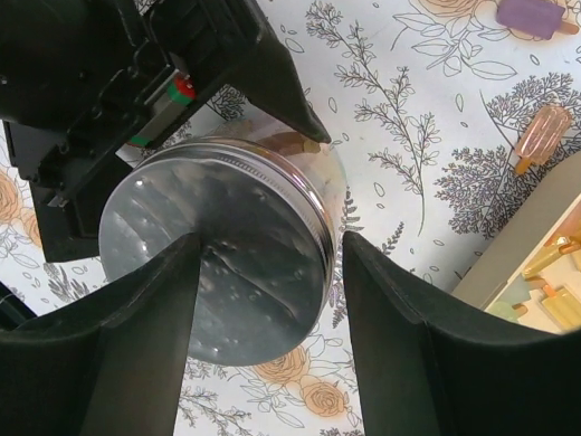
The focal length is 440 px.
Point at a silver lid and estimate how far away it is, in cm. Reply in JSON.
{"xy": [260, 220], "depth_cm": 13.9}
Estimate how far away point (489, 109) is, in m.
0.21
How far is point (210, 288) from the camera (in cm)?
15.3
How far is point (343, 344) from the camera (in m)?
0.27
